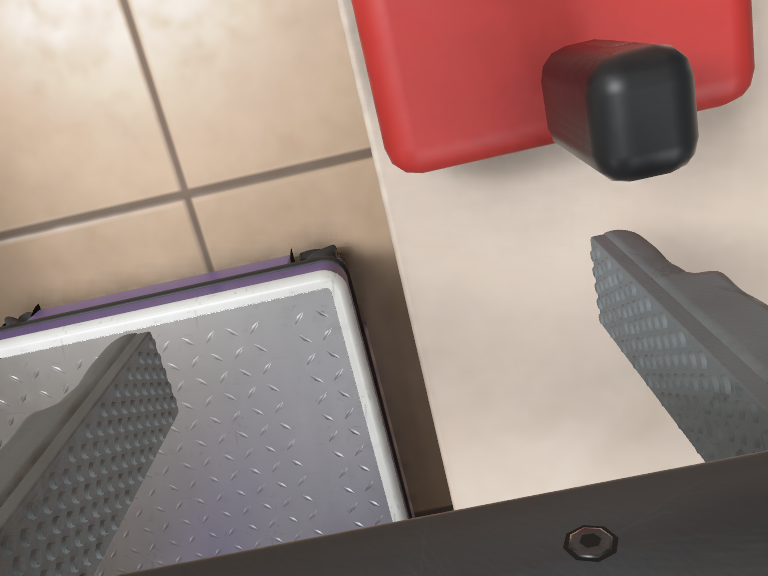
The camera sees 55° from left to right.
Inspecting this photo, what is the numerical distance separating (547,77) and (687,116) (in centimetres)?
3.7

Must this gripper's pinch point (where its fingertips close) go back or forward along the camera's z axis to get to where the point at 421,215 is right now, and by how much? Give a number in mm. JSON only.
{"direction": "forward", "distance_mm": 40}

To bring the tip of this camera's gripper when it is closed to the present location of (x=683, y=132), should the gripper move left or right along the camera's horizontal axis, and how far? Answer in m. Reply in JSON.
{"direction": "right", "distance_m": 0.051}

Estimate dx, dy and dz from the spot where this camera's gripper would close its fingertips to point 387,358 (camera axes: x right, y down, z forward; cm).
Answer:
(0.7, 9.7, 92.8)

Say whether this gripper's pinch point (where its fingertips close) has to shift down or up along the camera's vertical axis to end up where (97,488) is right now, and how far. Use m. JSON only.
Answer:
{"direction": "down", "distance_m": 0.029}

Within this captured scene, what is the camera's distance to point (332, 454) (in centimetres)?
95.0

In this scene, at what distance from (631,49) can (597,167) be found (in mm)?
20

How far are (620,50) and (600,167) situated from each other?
1.9 cm

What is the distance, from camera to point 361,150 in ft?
3.298

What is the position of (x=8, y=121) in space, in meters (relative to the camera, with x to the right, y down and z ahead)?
(-0.506, -0.224, 0.987)

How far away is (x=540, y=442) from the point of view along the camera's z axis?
0.253 metres

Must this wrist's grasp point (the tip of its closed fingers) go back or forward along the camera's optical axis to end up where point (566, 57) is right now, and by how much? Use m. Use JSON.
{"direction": "back", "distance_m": 0.045}

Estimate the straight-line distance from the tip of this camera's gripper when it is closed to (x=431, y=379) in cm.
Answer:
6.5

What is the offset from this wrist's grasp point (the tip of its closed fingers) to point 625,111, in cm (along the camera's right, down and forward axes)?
(4.1, -3.8, -6.7)

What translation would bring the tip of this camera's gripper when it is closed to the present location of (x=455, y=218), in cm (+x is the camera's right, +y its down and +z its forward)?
(2.4, -3.1, 4.0)

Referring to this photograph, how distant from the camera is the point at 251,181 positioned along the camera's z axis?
1.018 meters

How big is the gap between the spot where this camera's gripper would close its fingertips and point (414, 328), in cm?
5.5

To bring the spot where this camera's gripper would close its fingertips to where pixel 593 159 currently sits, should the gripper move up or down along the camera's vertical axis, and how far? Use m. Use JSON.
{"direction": "up", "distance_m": 0.032}

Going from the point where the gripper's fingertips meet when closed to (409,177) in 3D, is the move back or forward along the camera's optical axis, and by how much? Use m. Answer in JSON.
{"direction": "forward", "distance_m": 0.036}

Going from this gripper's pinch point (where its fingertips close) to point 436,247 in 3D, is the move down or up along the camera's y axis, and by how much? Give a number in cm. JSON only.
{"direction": "up", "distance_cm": 2.3}
